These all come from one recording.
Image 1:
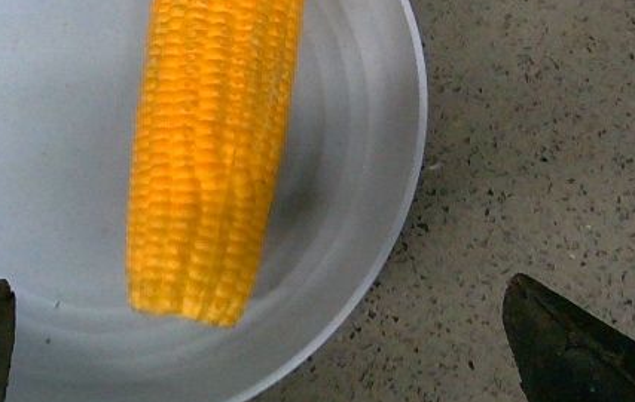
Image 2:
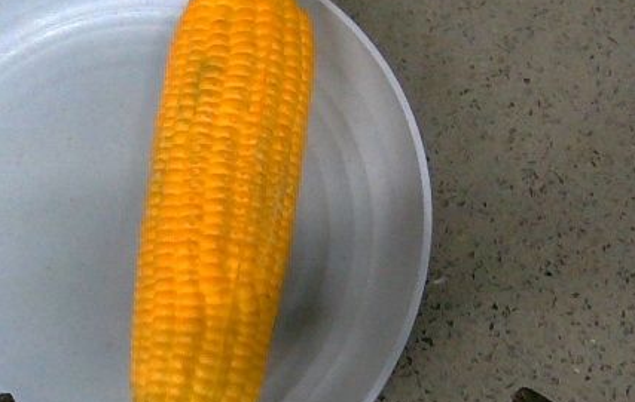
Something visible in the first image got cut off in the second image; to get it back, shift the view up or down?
down
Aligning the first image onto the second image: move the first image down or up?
down
